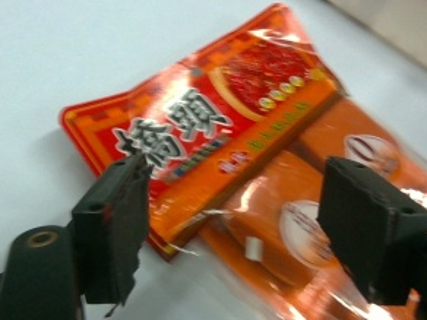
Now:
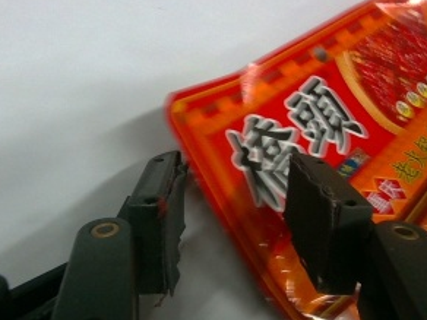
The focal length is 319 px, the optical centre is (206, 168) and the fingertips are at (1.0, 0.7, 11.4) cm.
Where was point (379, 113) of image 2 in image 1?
[243, 107]
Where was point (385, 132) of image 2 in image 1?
[246, 120]
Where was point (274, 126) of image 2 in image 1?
[153, 123]
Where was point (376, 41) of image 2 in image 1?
[244, 57]
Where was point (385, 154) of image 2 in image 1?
[243, 135]
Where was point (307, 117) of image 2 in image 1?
[181, 115]
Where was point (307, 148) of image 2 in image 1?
[179, 136]
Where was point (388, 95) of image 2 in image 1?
[253, 94]
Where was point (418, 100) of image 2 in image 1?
[280, 95]
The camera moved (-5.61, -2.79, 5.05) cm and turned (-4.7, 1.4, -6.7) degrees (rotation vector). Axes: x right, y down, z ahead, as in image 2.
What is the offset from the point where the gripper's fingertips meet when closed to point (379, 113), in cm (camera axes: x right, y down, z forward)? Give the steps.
Match in image 1: (243, 107)
Lens distortion: small
Corrected for the turn = (243, 107) rotated by (4.7, -1.4, 6.7) degrees = (244, 84)
Disparity in x = 244 - 379 = -135 px
Pixels from centre = 244 - 206 = 38 px
Depth = (focal length · move right - pixels from centre · move ahead) / disparity = (319 · (-5.61) - 38 · 5.05) / (-135) = (-1789.59 - 191.9) / (-135) = -1981.49 / (-135) = 14.7 cm
Right of the camera = (x - centre x) · depth / focal length = (379 - 206) · 14.7 / 319 = 8.0 cm
Down from the camera = (y - centre y) · depth / focal length = (113 - 168) · 14.7 / 319 = -2.5 cm
From the fingertips = (right, down, depth) - fingertips = (8.0, -2.5, 14.7) - (1.0, 0.7, 11.4) = (7.0, -3.2, 3.3) cm
Between the fingers? no
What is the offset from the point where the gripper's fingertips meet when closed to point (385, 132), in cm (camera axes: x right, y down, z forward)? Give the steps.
Match in image 1: (246, 120)
Lens distortion: small
Corrected for the turn = (246, 120) rotated by (4.7, -1.4, 6.7) degrees = (246, 98)
Disparity in x = 246 - 385 = -139 px
Pixels from centre = 246 - 206 = 40 px
Depth = (focal length · move right - pixels from centre · move ahead) / disparity = (319 · (-5.61) - 40 · 5.05) / (-139) = (-1789.59 - 202) / (-139) = -1991.59 / (-139) = 14.3 cm
Right of the camera = (x - centre x) · depth / focal length = (385 - 206) · 14.3 / 319 = 8.0 cm
Down from the camera = (y - centre y) · depth / focal length = (132 - 168) · 14.3 / 319 = -1.6 cm
From the fingertips = (right, down, depth) - fingertips = (8.0, -1.6, 14.3) - (1.0, 0.7, 11.4) = (7.0, -2.3, 2.9) cm
Between the fingers? no
